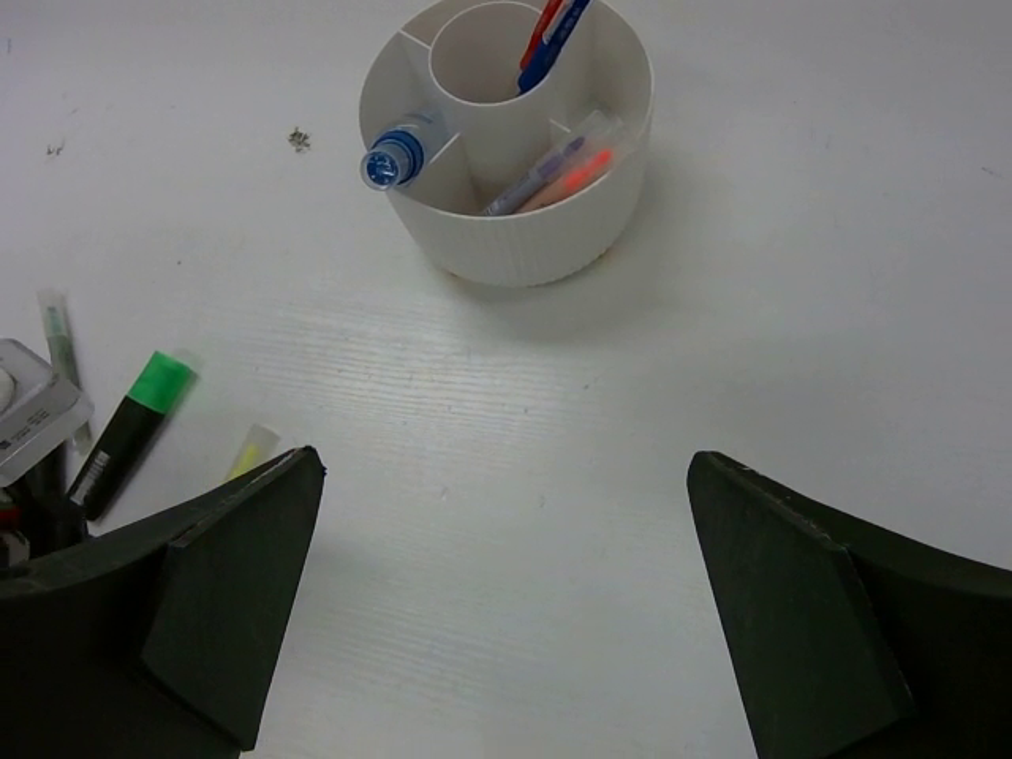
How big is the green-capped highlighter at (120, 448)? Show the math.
Actual size ≈ 10.0 cm
Edges: (84, 508), (176, 359)
Size in the image = sqrt((176 - 84)^2 + (508 - 359)^2) = 175 px
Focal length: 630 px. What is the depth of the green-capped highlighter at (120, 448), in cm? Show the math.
Depth = focal length * actual size / size in the image = 630 * 10.0 / 175 = 36.0 cm
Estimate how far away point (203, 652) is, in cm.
9.4
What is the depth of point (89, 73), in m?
0.490
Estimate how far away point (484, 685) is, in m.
0.307
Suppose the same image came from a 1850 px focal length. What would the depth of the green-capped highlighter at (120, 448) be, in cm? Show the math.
Depth = focal length * actual size / size in the image = 1850 * 10.0 / 175 = 105.7 cm
